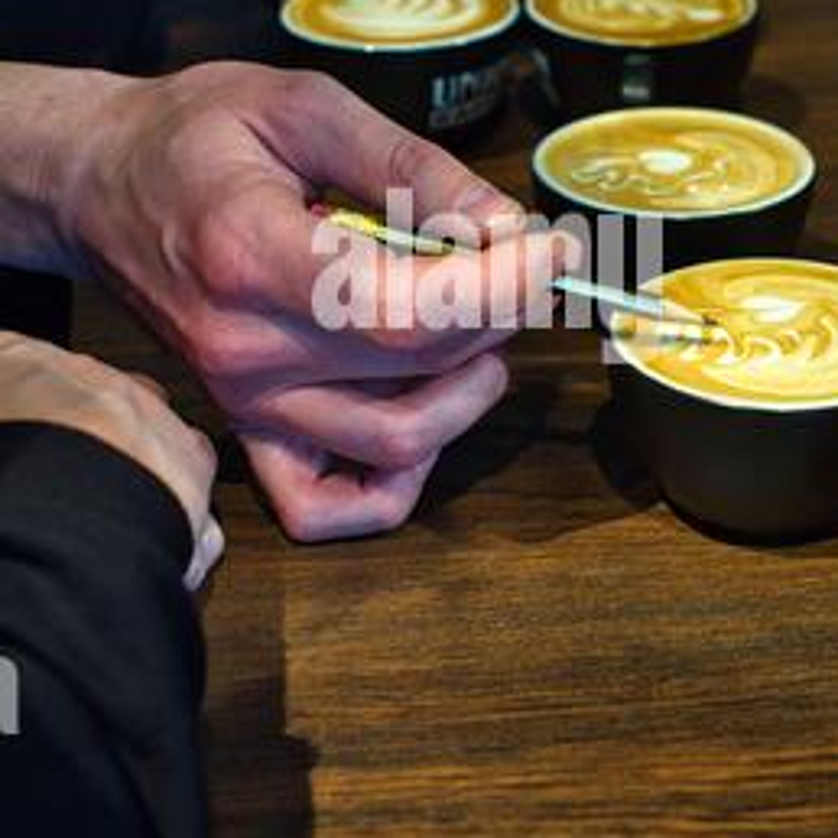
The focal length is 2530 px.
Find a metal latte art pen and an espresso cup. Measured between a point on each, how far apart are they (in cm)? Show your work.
Metal latte art pen: pixel (560, 284), depth ≈ 76.3 cm
Espresso cup: pixel (777, 394), depth ≈ 74.8 cm
Difference across the image ≈ 7.2 cm
Depth difference = 76.3 - 74.8 = 1.5 cm
Straight-line distance = √(difference across the image² + depth difference²) = √(7.2² + 1.5²) = 7.4 cm
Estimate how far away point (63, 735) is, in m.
0.648
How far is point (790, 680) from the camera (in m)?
0.710
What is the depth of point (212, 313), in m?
0.765
